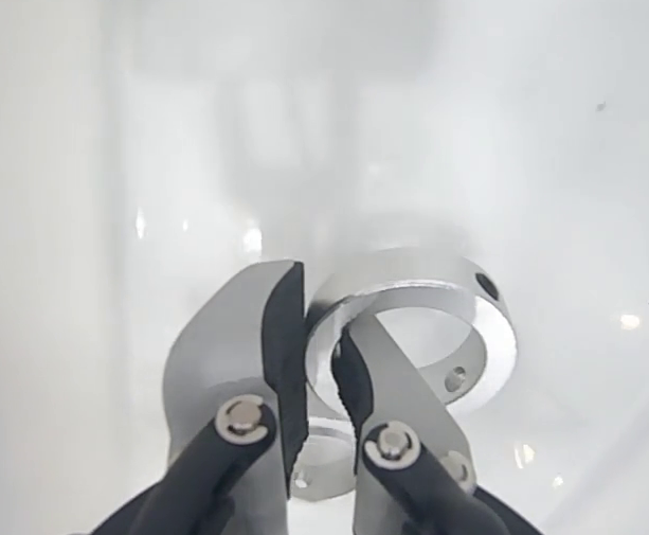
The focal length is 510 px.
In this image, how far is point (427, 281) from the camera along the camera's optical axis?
0.120 metres

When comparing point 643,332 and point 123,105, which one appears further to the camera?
point 643,332

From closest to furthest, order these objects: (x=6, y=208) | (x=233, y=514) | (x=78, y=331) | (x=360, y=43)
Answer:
(x=233, y=514)
(x=360, y=43)
(x=6, y=208)
(x=78, y=331)

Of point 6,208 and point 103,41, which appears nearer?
point 103,41

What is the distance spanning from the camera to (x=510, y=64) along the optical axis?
114 mm

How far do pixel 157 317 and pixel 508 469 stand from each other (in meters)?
0.136

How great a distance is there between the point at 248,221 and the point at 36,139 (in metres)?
0.055

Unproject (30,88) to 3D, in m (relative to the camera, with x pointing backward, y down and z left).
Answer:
(-0.119, -0.042, 0.069)

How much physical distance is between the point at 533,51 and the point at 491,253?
0.162ft

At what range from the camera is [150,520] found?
70 millimetres

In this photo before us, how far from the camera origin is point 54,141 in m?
0.125

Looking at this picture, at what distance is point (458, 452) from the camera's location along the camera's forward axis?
0.293ft

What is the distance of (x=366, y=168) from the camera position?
0.416 ft

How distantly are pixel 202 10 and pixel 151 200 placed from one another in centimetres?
4.7

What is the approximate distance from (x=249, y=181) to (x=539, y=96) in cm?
7.0

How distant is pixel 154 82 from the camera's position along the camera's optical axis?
0.118m

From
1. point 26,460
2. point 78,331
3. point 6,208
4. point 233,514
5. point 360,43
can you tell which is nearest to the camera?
point 233,514

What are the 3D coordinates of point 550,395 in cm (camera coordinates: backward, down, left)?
(-16.2, 4.2, -7.3)

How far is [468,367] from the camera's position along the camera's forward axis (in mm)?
141

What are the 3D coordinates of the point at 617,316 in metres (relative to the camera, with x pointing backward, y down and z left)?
(-0.146, 0.014, -0.085)

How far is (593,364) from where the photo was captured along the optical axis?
15.5 centimetres

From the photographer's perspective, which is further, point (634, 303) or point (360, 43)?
point (634, 303)
